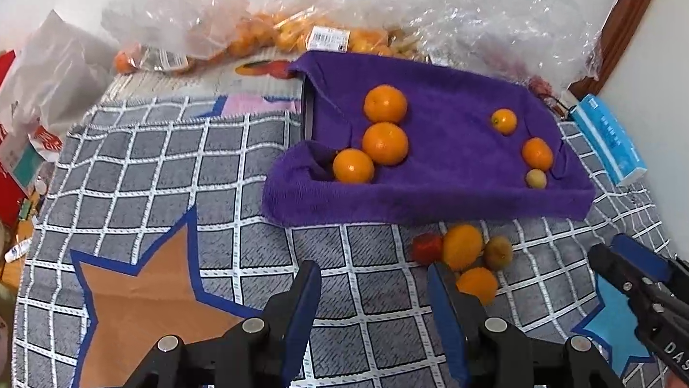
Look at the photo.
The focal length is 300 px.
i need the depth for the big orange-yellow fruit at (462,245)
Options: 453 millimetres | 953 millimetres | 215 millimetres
215 millimetres
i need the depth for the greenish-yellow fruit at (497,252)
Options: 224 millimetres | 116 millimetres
224 millimetres
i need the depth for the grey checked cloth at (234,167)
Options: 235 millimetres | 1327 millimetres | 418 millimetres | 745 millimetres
235 millimetres
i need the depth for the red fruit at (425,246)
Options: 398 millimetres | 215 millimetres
215 millimetres
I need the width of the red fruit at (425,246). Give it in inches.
0.9 inches.
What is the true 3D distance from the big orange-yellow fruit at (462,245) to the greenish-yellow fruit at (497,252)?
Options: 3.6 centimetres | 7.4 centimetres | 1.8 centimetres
3.6 centimetres
